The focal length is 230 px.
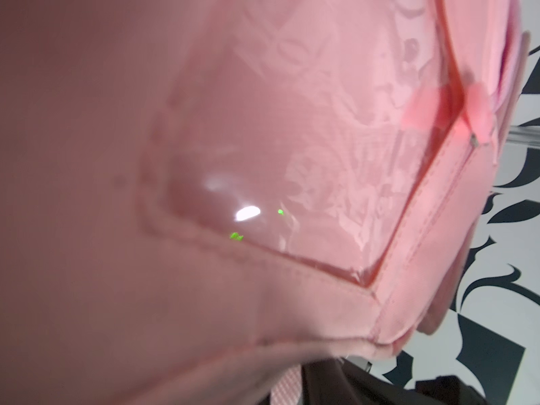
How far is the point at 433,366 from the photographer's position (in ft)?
2.012

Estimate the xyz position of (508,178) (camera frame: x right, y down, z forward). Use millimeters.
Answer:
(648, -60, 575)

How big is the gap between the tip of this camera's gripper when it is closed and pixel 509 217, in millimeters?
783

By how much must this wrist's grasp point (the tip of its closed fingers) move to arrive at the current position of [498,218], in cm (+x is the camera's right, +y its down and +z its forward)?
(61.2, -0.6, 47.9)

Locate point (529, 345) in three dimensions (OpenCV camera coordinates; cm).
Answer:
(61.0, 31.4, 50.6)

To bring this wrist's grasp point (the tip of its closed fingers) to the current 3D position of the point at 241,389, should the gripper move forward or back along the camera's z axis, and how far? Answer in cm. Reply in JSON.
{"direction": "back", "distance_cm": 3.6}

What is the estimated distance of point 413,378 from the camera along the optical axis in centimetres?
63.6

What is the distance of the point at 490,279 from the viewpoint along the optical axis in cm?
56.7

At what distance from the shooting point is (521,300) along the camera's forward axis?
1.724ft

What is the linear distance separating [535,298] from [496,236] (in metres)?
0.149

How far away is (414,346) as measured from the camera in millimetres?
646

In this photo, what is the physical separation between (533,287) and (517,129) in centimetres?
37.6

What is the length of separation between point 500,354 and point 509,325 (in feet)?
0.228

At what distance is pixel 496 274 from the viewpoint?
1.843ft

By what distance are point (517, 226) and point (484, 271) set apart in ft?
0.439

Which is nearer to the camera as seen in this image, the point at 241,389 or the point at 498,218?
the point at 241,389

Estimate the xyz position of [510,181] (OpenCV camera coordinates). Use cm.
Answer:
(65.0, -5.2, 57.1)

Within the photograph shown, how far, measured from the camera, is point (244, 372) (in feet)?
0.276

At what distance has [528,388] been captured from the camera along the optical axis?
499 millimetres

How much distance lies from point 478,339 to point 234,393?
77.9 cm

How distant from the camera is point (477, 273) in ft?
1.922

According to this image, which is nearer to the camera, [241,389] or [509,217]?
[241,389]

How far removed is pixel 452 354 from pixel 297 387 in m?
0.765
